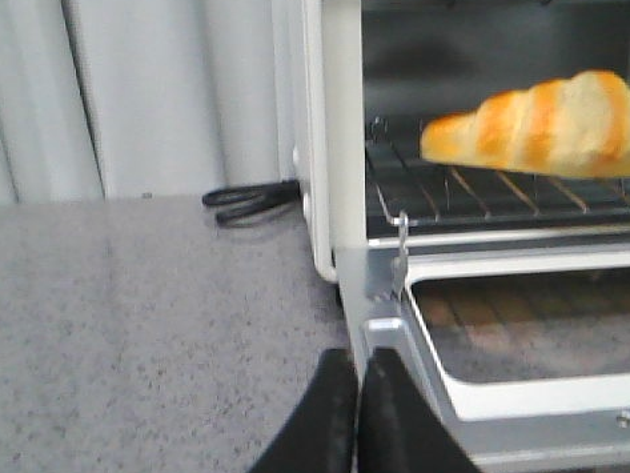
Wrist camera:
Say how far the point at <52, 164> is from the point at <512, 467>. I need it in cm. 51.2
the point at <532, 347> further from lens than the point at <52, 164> No.
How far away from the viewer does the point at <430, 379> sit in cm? 23.5
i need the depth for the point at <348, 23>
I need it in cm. 28.6
